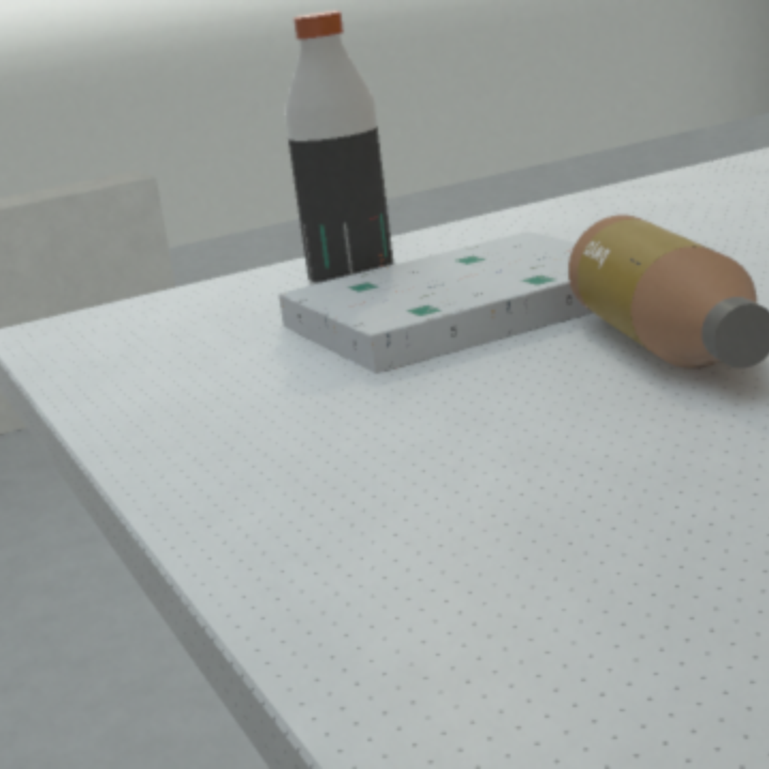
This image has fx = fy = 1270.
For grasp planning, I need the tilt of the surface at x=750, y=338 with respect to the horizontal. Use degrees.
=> 90
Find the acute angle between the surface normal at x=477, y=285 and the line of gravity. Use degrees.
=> 0
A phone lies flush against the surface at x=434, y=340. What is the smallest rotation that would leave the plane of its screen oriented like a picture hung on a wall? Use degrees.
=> 0
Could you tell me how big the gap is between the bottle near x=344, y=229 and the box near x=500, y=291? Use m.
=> 0.006
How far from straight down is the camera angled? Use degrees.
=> 71
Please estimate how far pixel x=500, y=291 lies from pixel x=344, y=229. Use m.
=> 0.129
